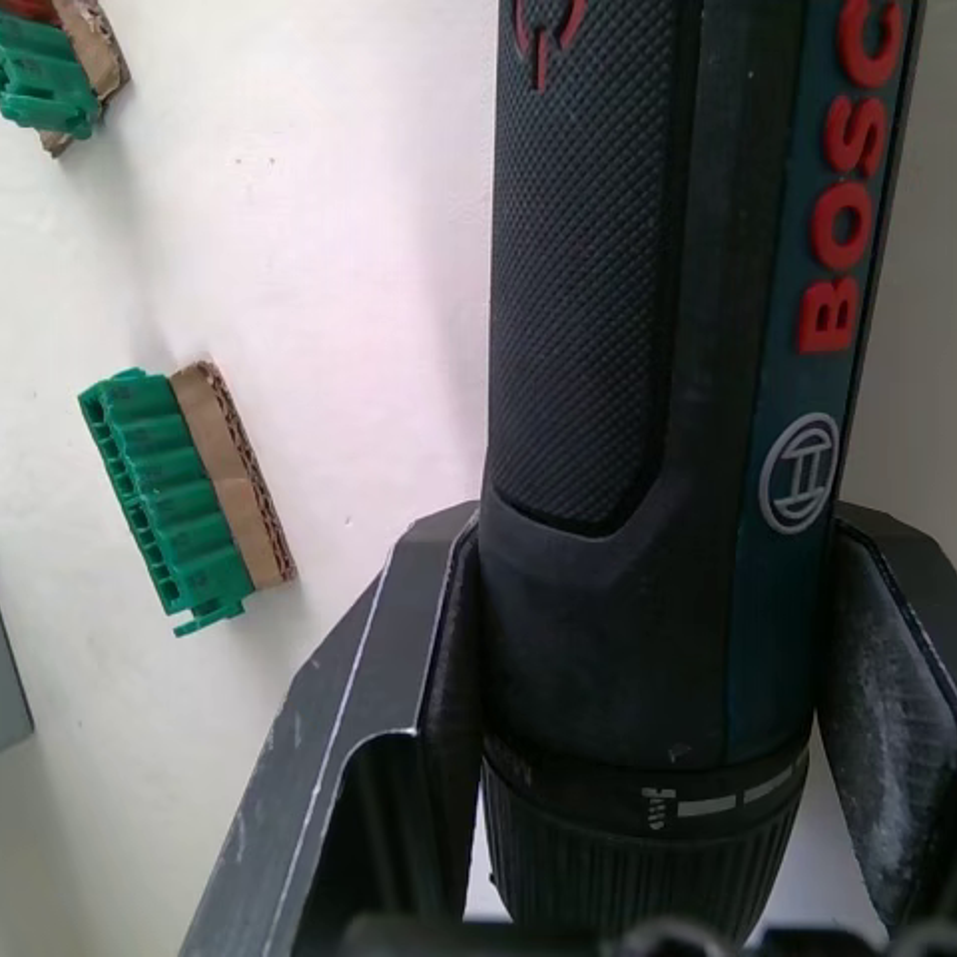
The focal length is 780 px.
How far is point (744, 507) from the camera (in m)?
0.066
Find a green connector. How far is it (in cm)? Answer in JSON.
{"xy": [134, 417], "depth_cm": 16.4}
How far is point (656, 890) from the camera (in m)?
0.080
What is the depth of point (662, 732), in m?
0.073
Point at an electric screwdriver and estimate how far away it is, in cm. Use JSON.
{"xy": [696, 150], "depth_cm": 5.8}
